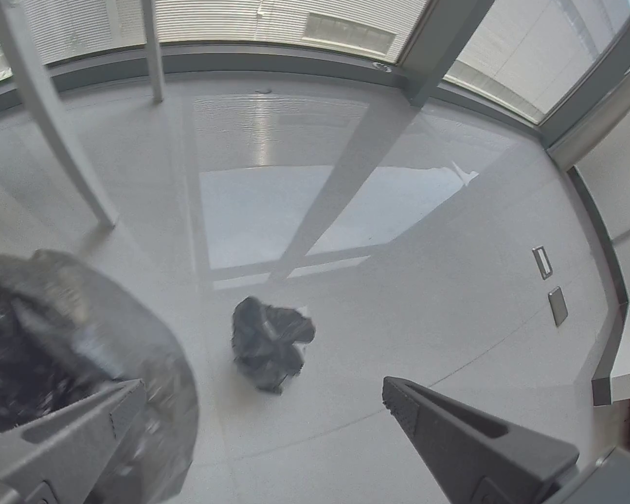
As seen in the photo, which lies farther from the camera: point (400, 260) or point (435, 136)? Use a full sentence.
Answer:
Of point (400, 260) and point (435, 136), the one with the larger depth is point (435, 136).
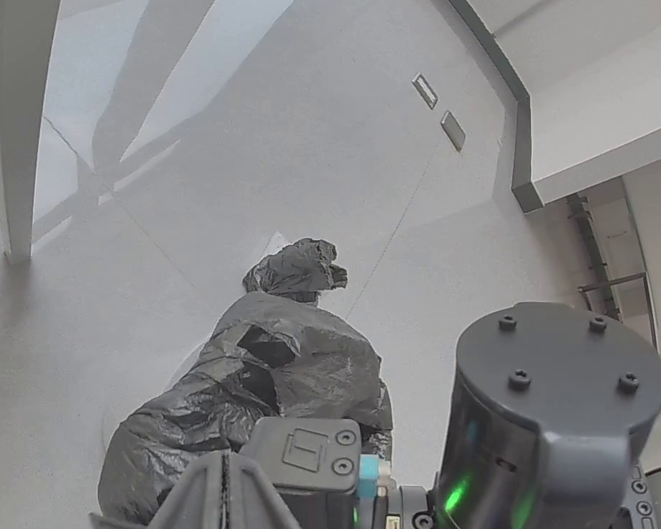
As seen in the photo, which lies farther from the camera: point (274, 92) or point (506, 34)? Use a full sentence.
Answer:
Of point (274, 92) and point (506, 34), the one with the larger depth is point (506, 34).
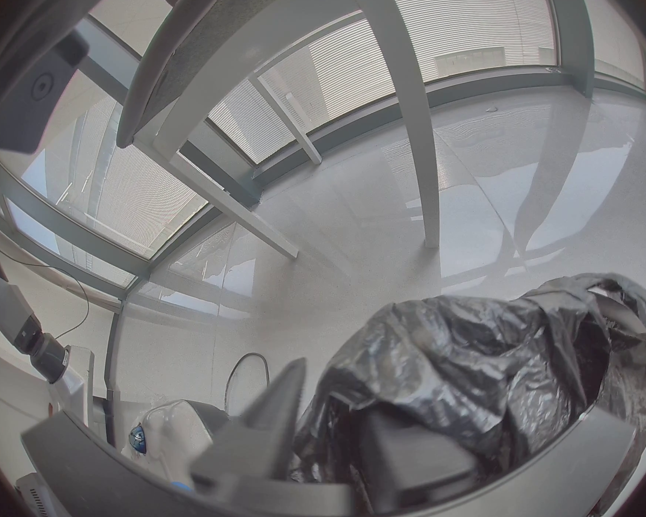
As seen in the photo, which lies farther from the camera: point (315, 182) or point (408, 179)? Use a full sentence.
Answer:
Of point (315, 182) and point (408, 179), the one with the larger depth is point (315, 182).
